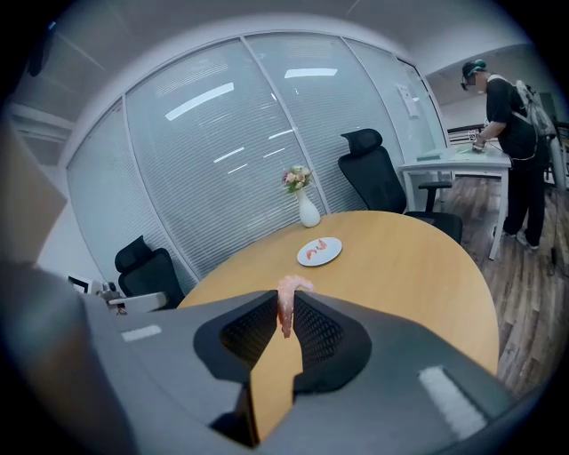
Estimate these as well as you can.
How far back from the lens is the surface at (350, 147)? Give it in centimetres. Answer: 71.5
Does the surface at (284, 209) lie beyond 56 cm of the camera? Write 1 for yes and 0 for no. Answer: 1
Using depth, how far is the surface at (165, 186) from the surface at (220, 291)? Give it in centimetres. Answer: 81.7
the depth at the surface at (165, 186)? Give it in centimetres. Answer: 71.7
Compute the depth of the surface at (220, 291) in camera coordinates. Give it in centimetres. Answer: 45.6
Does the surface at (270, 177) sit beyond the 40 cm mark from the camera? Write 1 for yes and 0 for no. Answer: 1
